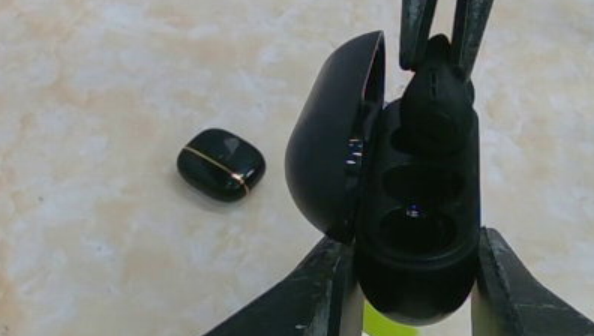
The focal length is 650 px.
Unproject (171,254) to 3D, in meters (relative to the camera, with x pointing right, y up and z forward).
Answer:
(-0.075, -0.053, 0.420)

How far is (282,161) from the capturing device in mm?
461

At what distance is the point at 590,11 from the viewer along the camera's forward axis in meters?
0.556

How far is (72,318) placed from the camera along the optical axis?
39.8 centimetres

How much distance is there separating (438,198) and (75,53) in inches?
17.55

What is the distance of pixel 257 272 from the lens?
0.412m

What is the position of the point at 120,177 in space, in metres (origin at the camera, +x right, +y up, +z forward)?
(-0.113, -0.006, 0.454)

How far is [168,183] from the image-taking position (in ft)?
1.480

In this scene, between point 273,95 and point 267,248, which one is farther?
point 273,95

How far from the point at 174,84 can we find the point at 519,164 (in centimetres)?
26.1

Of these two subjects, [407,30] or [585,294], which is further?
[585,294]

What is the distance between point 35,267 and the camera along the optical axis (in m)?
0.417

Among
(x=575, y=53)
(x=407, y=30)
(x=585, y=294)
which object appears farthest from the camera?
(x=575, y=53)

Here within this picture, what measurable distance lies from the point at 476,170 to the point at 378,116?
24 mm

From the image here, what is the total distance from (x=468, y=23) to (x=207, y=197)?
0.336 meters

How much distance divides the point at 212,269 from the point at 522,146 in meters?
0.239

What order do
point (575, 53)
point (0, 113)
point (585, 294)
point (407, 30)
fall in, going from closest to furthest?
1. point (407, 30)
2. point (585, 294)
3. point (0, 113)
4. point (575, 53)

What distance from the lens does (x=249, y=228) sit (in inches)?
16.91

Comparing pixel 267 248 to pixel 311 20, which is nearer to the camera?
pixel 267 248

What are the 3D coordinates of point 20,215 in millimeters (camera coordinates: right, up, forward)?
(-168, -29, 438)

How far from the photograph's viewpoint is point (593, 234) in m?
0.423

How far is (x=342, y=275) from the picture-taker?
0.366ft

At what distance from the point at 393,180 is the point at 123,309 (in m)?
0.305
